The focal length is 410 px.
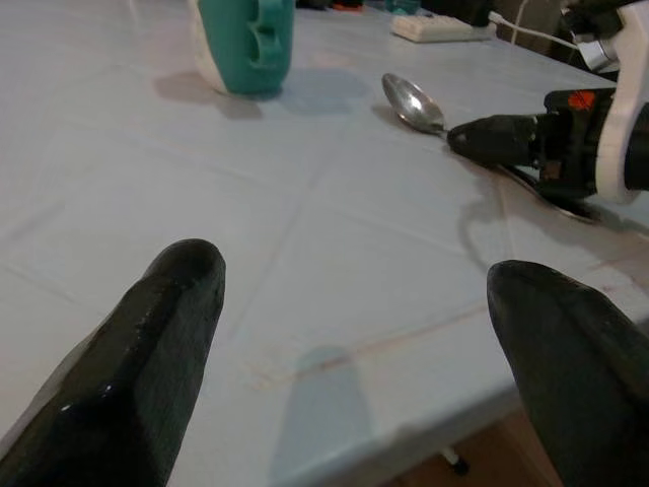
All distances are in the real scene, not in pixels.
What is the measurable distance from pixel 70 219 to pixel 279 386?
0.423 feet

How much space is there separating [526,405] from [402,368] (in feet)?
0.229

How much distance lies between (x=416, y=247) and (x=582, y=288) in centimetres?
13.1

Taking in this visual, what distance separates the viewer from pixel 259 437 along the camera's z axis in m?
0.124

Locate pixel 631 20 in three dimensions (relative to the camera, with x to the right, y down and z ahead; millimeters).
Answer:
(142, -104, 197)

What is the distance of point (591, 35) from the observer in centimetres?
21.3

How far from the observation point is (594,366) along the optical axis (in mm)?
64

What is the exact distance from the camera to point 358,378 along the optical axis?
0.145 meters

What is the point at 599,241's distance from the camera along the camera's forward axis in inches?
9.11

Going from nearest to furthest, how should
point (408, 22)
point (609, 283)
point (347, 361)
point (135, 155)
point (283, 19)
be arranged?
point (347, 361)
point (609, 283)
point (135, 155)
point (283, 19)
point (408, 22)

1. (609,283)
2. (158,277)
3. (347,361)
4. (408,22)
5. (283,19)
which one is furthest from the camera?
(408,22)

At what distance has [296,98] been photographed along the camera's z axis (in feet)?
1.132

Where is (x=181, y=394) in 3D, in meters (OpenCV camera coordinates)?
(-0.027, 0.028, 0.074)

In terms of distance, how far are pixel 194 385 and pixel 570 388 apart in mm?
69

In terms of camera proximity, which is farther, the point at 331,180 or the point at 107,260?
the point at 331,180

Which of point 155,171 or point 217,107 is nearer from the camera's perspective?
point 155,171

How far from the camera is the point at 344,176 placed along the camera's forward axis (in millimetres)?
254

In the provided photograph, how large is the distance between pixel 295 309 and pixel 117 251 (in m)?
0.082

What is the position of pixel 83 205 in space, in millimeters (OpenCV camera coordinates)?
(-119, -17, 199)

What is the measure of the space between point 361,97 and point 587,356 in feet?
1.098

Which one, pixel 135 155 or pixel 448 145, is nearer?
pixel 135 155

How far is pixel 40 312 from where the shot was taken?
0.482 ft

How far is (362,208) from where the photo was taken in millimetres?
228
